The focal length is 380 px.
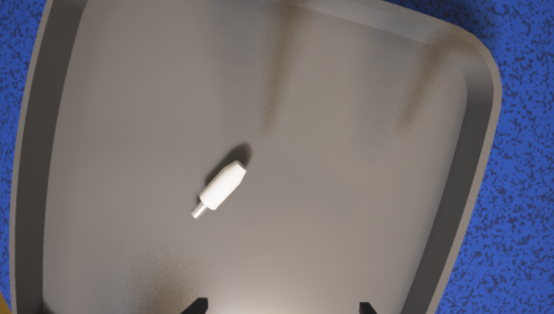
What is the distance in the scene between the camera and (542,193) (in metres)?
0.187

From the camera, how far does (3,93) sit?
20.4 centimetres

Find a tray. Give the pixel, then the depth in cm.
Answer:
[269,94], 18.9 cm

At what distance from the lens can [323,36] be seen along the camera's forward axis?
184 millimetres

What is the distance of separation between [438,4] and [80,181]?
0.750ft

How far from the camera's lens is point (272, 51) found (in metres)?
0.187

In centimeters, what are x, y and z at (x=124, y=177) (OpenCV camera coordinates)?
(-8.6, 1.2, 20.0)

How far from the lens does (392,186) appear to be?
0.624 ft

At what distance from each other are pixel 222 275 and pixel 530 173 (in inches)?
7.47

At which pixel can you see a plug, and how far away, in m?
[219,188], 0.185 m

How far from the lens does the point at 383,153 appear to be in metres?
0.189

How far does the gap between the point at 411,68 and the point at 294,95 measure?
0.063m

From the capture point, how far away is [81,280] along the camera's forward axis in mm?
210

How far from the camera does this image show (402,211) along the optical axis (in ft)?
0.628

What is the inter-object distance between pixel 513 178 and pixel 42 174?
27.9cm

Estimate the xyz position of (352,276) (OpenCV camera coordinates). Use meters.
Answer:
(0.041, 0.066, 0.197)
